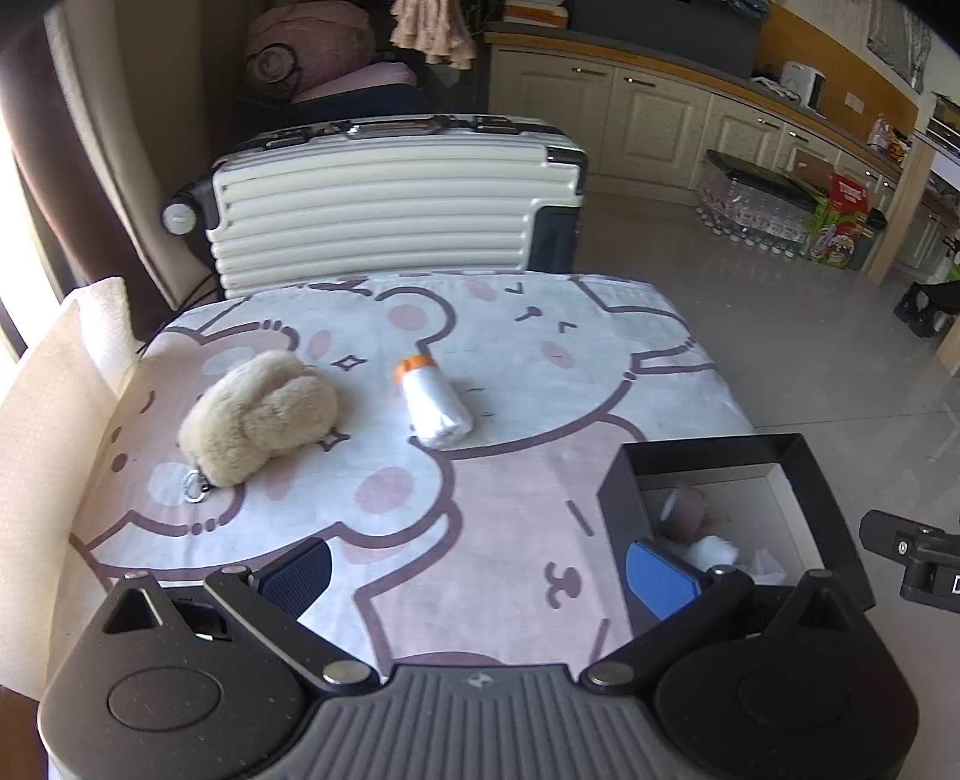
Operator: If a visual-servo error is the plush's pixel position minus the orange-capped roll's, does the x part of that error point left or right?
Robot: left
Operator: To slide the black box at (708, 447) to the horizontal centre of the photo, which way should it move, left or right?
Robot: left
Operator: Suppose the orange-capped roll and the plush swapped spots. In the image, which side of the orange-capped roll would the plush then be on: right or left?
Robot: right
